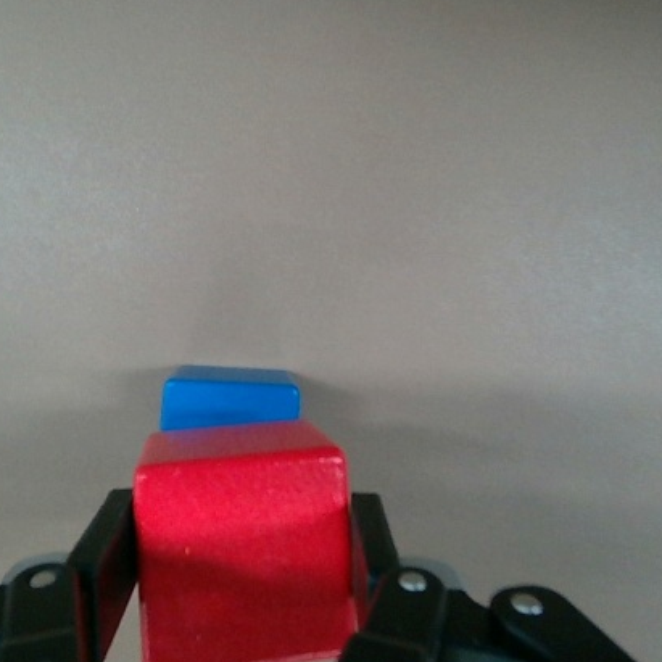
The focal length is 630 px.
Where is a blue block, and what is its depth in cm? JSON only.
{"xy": [232, 397], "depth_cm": 21.6}
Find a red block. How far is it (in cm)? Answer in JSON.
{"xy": [242, 567], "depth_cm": 14.3}
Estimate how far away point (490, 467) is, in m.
0.277
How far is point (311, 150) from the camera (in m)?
0.272
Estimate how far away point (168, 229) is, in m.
0.269
